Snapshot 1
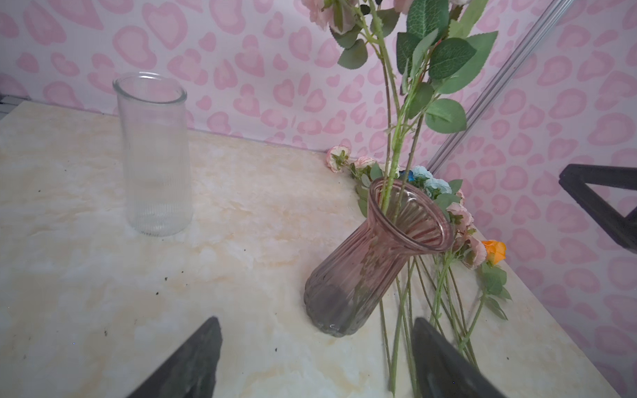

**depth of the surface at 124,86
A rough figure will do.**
24cm

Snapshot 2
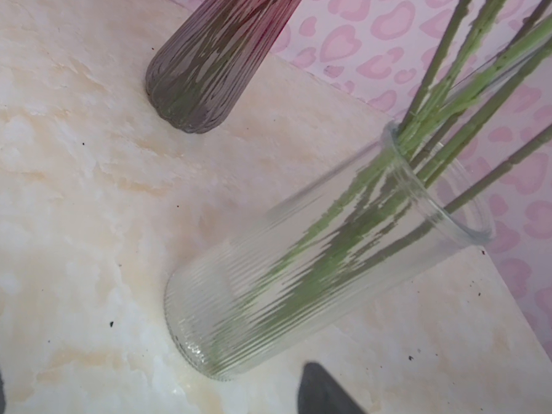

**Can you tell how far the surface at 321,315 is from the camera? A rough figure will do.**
28cm

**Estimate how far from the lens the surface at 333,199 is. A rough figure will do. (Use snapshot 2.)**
24cm

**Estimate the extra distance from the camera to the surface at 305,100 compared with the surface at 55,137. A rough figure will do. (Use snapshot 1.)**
23cm

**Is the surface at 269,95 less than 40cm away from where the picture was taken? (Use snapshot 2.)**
no

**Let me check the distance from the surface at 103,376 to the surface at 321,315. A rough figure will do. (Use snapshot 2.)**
14cm

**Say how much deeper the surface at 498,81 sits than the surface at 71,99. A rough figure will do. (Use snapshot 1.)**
26cm

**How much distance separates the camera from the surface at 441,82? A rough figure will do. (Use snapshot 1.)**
21cm

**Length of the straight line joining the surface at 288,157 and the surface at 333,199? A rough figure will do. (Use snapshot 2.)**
33cm

